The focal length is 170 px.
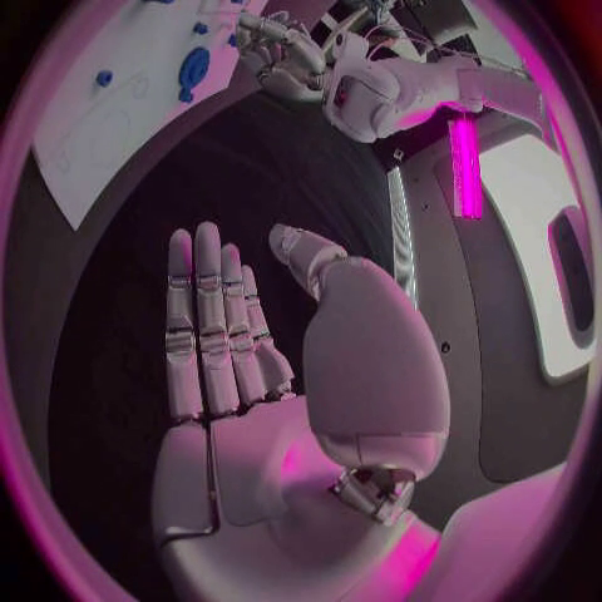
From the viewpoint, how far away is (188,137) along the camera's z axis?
11.06 inches

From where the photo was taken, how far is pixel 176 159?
265 mm

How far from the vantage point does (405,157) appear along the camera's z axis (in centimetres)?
216.4
